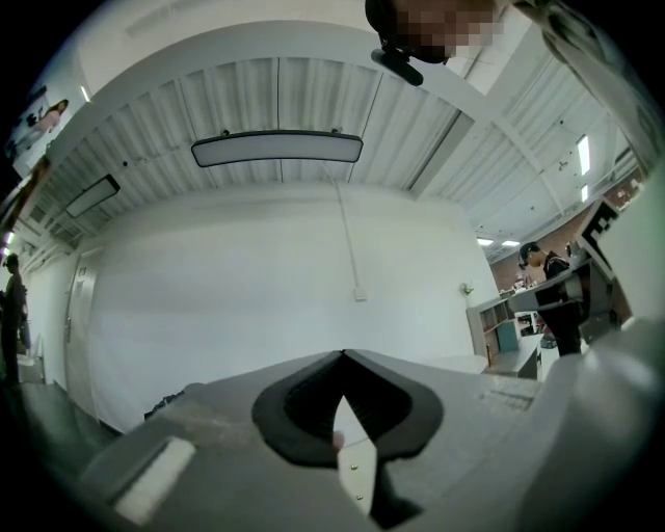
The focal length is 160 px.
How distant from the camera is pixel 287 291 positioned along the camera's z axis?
3.492 feet

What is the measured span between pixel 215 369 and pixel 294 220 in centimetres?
127.9

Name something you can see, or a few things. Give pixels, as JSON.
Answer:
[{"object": "bystander", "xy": [555, 265]}]

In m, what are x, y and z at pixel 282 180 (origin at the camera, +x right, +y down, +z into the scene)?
(-0.553, -0.920, 1.446)

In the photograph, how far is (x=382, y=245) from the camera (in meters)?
1.360

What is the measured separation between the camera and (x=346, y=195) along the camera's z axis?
4.994 feet

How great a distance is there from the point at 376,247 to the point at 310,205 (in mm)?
729

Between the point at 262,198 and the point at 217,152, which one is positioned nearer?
the point at 217,152

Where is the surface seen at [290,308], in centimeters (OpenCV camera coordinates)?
(-30.8, 27.0, 102.6)

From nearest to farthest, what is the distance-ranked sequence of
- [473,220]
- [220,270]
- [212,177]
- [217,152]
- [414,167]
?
[217,152] < [220,270] < [212,177] < [414,167] < [473,220]

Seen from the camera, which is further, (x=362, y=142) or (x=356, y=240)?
(x=356, y=240)

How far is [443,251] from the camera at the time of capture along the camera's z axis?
149.0 centimetres

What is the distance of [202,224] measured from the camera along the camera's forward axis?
1126mm

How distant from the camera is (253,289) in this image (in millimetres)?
1024

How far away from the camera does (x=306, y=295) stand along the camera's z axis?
107.7cm

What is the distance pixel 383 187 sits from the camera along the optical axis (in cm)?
170.1

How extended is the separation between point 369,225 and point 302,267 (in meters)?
0.737

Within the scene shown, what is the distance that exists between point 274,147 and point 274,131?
0.100 m
